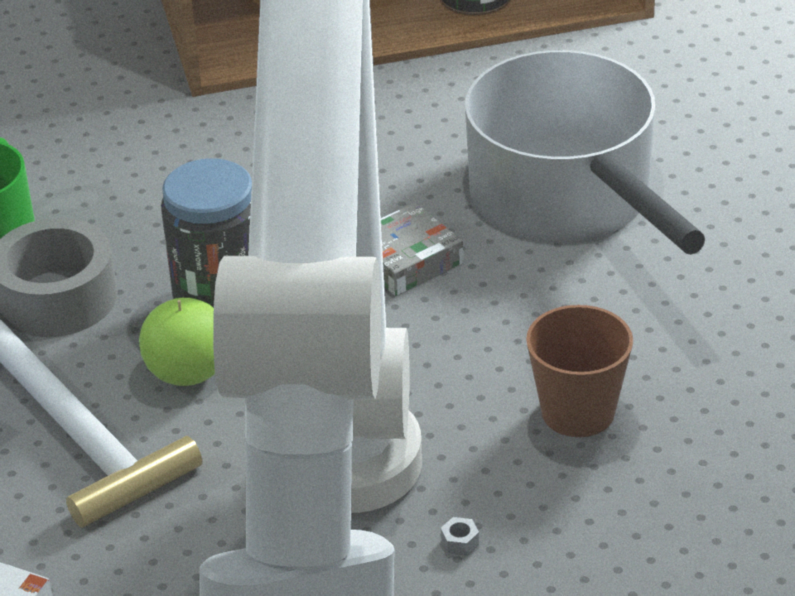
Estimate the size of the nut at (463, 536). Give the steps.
Physical size: about 2.8 cm
Edge pixels: (441, 536), (478, 536)
Size in the image = 478 - 441 = 37 px
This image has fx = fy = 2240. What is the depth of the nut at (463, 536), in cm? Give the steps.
Depth = focal length * physical size / size in the image = 2240 * 2.8 / 37 = 169.5 cm
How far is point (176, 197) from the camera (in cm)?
184.6
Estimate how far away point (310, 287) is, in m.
1.320
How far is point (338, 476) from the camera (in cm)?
135.5
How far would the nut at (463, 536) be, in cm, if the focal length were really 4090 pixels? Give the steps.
Depth = focal length * physical size / size in the image = 4090 * 2.8 / 37 = 309.5 cm
